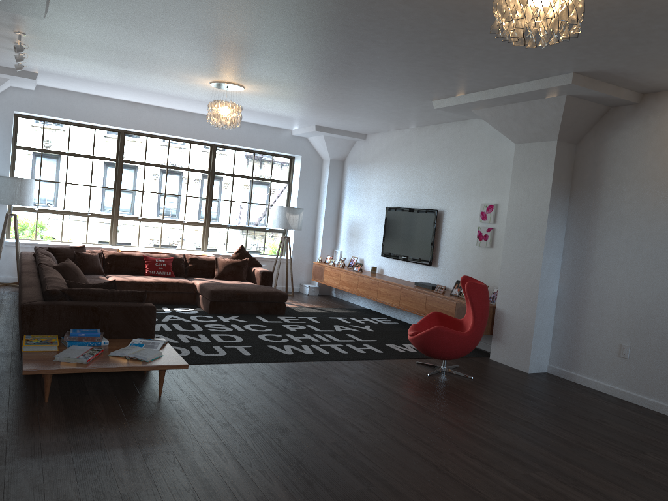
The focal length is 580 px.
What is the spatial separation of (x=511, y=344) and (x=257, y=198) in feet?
19.2

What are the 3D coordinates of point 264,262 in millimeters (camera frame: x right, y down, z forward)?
(-1279, 222, 10648)

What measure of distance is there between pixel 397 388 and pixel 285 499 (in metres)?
2.38

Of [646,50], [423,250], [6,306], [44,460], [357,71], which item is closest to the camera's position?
[44,460]

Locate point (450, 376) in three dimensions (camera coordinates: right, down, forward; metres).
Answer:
(1.18, 1.28, 5.85)

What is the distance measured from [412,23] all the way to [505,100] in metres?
2.17

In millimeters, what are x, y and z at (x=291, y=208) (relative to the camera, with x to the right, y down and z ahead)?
(-735, -735, 10103)

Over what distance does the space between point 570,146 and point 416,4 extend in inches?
123

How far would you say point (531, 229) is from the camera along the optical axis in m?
6.42

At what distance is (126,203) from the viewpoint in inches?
383

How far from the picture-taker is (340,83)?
21.4 ft

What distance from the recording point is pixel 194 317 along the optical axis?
7503mm

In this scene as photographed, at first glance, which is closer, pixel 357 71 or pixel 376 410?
pixel 376 410

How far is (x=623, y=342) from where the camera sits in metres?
5.70

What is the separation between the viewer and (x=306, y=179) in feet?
35.7

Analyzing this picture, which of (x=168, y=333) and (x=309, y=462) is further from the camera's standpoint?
(x=168, y=333)

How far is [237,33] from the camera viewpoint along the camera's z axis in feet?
16.6

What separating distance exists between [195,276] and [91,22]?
456 cm

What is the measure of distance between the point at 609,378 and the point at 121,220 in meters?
7.69

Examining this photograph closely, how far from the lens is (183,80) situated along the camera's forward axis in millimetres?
7251

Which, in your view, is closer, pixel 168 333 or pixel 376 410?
pixel 376 410

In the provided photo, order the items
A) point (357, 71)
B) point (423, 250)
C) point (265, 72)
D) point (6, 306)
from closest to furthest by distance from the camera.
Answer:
1. point (357, 71)
2. point (265, 72)
3. point (6, 306)
4. point (423, 250)

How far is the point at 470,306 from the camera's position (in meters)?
6.20
